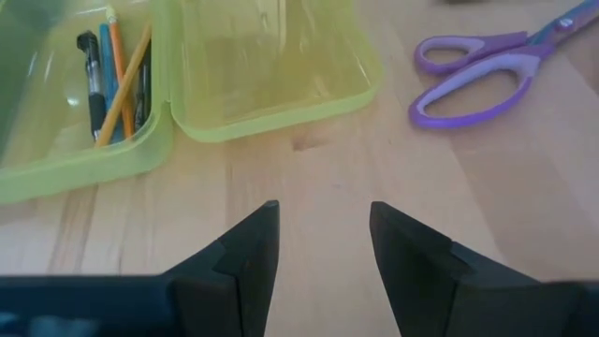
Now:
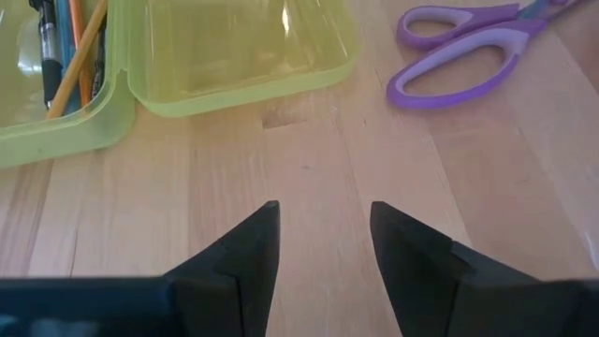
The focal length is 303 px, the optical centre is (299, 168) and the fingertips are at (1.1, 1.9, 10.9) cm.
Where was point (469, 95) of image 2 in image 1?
[487, 115]
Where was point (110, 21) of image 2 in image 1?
[154, 58]
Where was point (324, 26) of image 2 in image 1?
[345, 57]
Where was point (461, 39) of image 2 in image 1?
[476, 65]
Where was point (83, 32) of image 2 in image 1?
[126, 68]
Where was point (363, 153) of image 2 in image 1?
[390, 170]
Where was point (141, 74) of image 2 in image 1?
[181, 104]
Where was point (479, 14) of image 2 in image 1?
[490, 42]
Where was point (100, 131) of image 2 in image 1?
[144, 156]
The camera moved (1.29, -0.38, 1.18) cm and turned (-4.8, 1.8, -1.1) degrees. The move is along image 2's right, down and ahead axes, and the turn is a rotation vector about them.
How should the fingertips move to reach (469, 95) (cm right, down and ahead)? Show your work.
Match in image 1: (487, 115)
Lens distortion: small
Without the rotation = (487, 115) rotated by (4.8, -1.8, 1.1) degrees = (478, 93)
Parallax in x = 478 - 469 = 9 px, too small to triangulate
Estimated depth ≈ 16.9 cm
Right of the camera = (x - centre x) * depth / focal length = (469 - 299) * 16.9 / 303 = 9.5 cm
Down from the camera = (y - centre y) * depth / focal length = (95 - 168) * 16.9 / 303 = -4.1 cm
From the fingertips = (right, down, depth) - fingertips = (9.5, -4.1, 16.9) - (1.1, 1.9, 10.9) = (8.4, -6.0, 6.0) cm
Between the fingers? no
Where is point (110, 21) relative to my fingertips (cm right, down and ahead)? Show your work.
Match in image 1: (154, 58)
Lens distortion: small
Without the rotation = (154, 58) rotated by (4.8, -1.8, 1.1) degrees = (139, 23)
Parallax in x = 139 - 110 = 29 px
Pixels from centre = 139 - 299 = -160 px
Depth = (focal length * move right - pixels from centre * move ahead) / parallax = (303 * 1.29 - (-160) * 1.18) / 29 = (390.87 - (-188.8)) / 29 = 579.67 / 29 = 20.0 cm
Right of the camera ≈ -12.6 cm
Down from the camera ≈ -9.9 cm
From the fingertips = (right, down, depth) - fingertips = (-12.6, -9.9, 20.0) - (1.1, 1.9, 10.9) = (-13.7, -11.8, 9.1) cm
Between the fingers? no
